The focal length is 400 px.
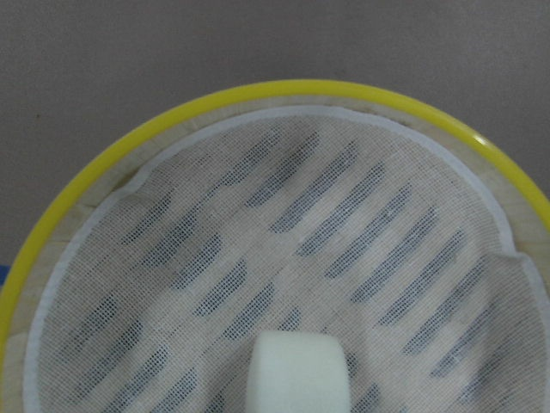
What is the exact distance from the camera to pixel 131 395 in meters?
0.165

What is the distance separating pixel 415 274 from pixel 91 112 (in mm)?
177

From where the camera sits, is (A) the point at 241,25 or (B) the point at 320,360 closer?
(B) the point at 320,360

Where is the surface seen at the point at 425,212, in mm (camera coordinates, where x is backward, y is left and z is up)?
(-177, -67, -2)

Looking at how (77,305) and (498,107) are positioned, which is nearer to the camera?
(77,305)

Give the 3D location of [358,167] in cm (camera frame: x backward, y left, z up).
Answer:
(-17.6, -3.7, 1.8)

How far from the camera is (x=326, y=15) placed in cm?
21.5

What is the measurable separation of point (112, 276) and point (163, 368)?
0.044m

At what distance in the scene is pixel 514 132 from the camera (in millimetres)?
215

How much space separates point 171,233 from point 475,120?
0.169 metres

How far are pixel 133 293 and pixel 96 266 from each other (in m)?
0.019

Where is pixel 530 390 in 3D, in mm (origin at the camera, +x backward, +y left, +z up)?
(-164, -106, -75)

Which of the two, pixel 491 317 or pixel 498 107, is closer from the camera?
pixel 491 317

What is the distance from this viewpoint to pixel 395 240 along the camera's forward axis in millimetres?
177

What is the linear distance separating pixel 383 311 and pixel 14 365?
14.4 centimetres

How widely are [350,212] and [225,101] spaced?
7.3 centimetres

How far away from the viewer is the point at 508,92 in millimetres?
217

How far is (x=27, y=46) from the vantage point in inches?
8.08

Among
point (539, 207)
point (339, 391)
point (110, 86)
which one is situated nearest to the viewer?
point (339, 391)

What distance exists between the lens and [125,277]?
0.551 feet

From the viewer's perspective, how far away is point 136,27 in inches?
8.23

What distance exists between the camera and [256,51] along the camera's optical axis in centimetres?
21.1

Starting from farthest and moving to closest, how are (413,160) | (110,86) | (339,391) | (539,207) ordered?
(110,86) > (413,160) > (539,207) > (339,391)
